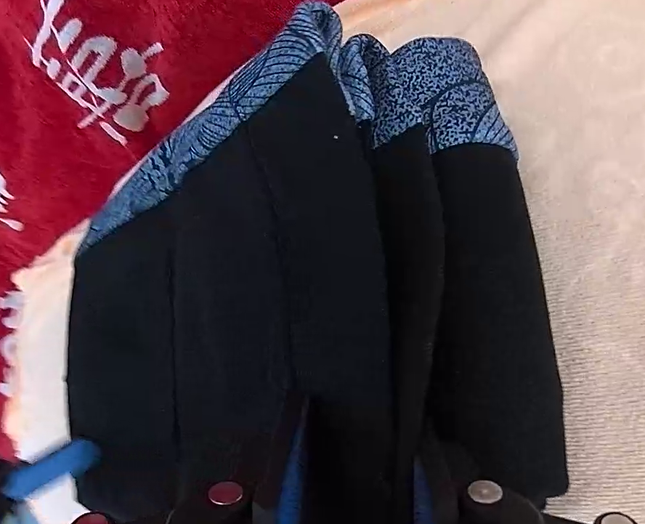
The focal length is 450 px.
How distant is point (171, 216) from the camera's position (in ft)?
0.640

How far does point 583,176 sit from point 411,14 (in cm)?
13.5

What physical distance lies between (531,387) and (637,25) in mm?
179

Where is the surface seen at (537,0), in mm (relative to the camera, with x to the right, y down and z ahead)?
(110, -142, 187)

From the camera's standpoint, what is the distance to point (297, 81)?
0.471 feet

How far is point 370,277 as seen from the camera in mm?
123

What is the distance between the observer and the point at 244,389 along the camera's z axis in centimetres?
14.4

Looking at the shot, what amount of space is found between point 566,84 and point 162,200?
0.196 metres

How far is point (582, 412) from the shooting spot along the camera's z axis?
0.136 meters

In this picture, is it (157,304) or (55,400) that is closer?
(157,304)

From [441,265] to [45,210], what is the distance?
45.4cm

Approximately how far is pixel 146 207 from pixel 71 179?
0.765 ft

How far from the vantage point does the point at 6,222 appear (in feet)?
1.447

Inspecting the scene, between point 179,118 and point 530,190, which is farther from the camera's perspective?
point 179,118

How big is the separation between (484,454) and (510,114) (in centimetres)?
14.6

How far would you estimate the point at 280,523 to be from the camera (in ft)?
0.223

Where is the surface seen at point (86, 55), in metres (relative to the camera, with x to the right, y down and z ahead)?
(-0.156, -0.137, 0.242)

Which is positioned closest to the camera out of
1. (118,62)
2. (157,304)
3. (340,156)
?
(340,156)

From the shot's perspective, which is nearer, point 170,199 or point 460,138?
point 460,138

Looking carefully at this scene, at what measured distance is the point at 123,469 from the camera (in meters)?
0.178

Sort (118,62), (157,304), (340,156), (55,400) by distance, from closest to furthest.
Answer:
(340,156) → (157,304) → (118,62) → (55,400)

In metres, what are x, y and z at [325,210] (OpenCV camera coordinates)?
(0.001, -0.016, 0.136)

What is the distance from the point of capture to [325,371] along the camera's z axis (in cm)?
12.3
